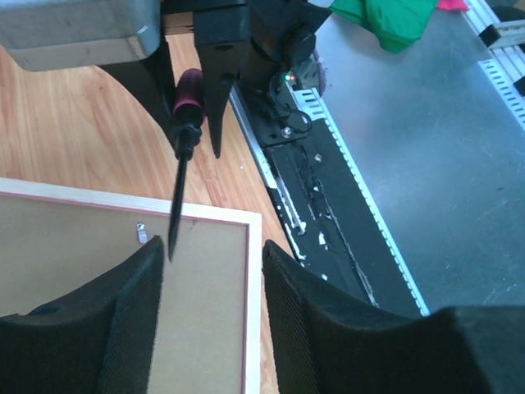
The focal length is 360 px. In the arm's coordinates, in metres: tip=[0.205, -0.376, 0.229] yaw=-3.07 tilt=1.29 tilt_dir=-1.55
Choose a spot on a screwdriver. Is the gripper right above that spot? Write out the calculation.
Screwdriver: at (188, 110)
Spot straight below the gripper: (173, 305)
Gap right in the picture ≈ -0.011 m, after correcting for the viewing angle (in raw pixels, the point is right of the landing spot)
Gap up in the picture ≈ 0.083 m
Picture right, in the arm's axes = (cos(yaw), sin(yaw)) = (cos(-3.07), sin(-3.07)) = (-0.997, -0.072)
Picture up, in the arm's axes = (-sin(yaw), cos(yaw)) = (0.072, -0.997)
Move = gap right × picture right + gap up × picture up = -0.011 × (-0.997, -0.072) + 0.083 × (0.072, -0.997) = (0.017, -0.082) m
Goal = tip + move = (0.205, -0.376) + (0.017, -0.082) = (0.222, -0.458) m
Length of the move = √(0.017² + (-0.082)²) = 0.084 m
Lined up (within 0.02 m)? 0.084 ≥ 0.02, so no
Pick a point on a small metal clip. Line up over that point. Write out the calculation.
Small metal clip: at (140, 229)
Spot straight below the gripper: (173, 305)
Gap right in the picture ≈ -0.038 m
Gap up in the picture ≈ 0.072 m
Picture right, in the arm's axes = (cos(yaw), sin(yaw)) = (cos(-3.07), sin(-3.07)) = (-0.997, -0.072)
Picture up, in the arm's axes = (-sin(yaw), cos(yaw)) = (0.072, -0.997)
Move = gap right × picture right + gap up × picture up = -0.038 × (-0.997, -0.072) + 0.072 × (0.072, -0.997) = (0.043, -0.069) m
Goal = tip + move = (0.205, -0.376) + (0.043, -0.069) = (0.248, -0.445) m
Length of the move = √(0.043² + (-0.069)²) = 0.081 m
Lined up before the move (within 0.02 m)? 0.081 ≥ 0.02, so no
